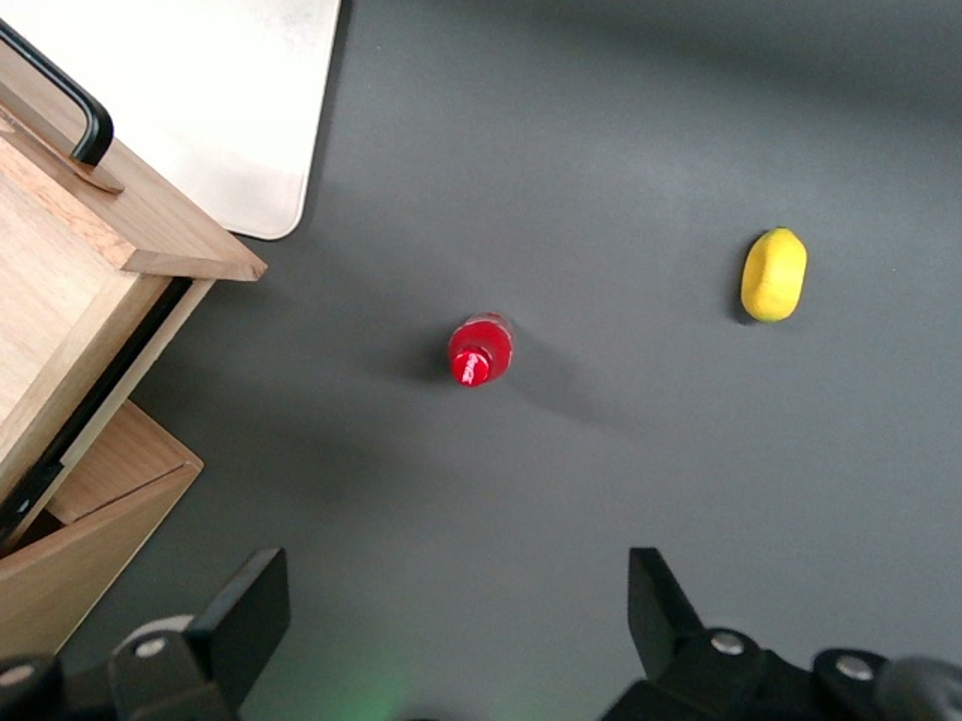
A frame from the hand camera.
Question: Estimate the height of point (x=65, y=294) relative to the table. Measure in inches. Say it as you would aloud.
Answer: eight inches

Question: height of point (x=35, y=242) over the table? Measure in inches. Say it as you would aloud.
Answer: eight inches

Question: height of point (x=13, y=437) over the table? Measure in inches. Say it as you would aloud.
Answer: twelve inches

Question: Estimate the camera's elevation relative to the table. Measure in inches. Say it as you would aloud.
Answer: twenty-three inches

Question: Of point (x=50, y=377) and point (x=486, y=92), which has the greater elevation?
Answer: point (x=50, y=377)

